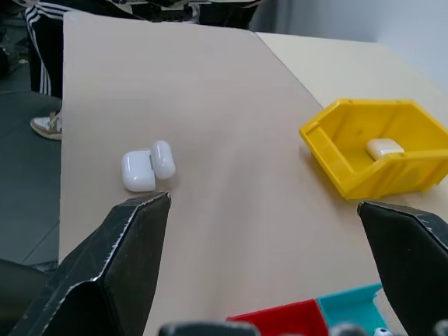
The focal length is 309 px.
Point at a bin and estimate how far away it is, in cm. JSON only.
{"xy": [346, 173], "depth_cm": 33.9}
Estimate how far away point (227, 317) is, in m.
0.235
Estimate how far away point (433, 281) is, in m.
0.066
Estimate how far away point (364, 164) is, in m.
0.417
